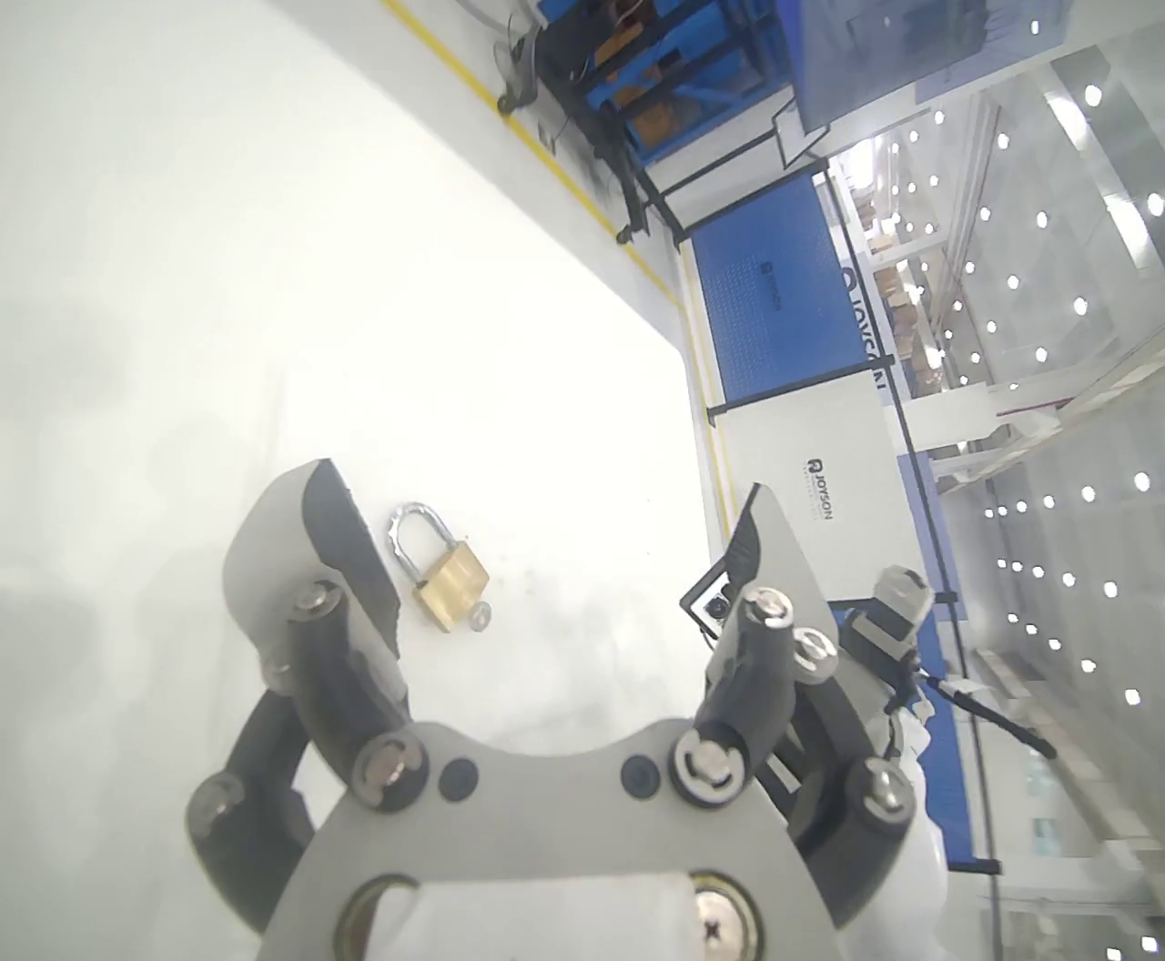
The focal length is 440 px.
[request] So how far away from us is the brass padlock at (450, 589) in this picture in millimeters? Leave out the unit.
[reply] 267
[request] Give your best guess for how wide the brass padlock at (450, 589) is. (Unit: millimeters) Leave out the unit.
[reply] 40
